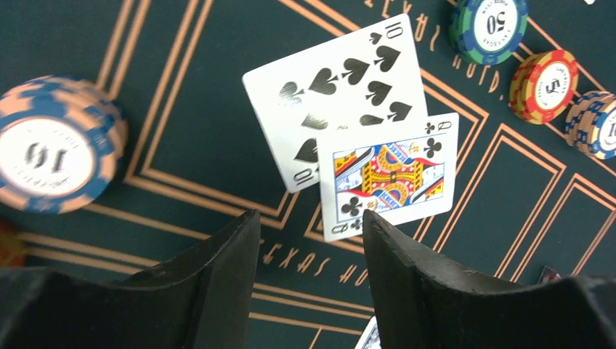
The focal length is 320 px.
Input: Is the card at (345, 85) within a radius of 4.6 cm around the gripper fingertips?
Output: No.
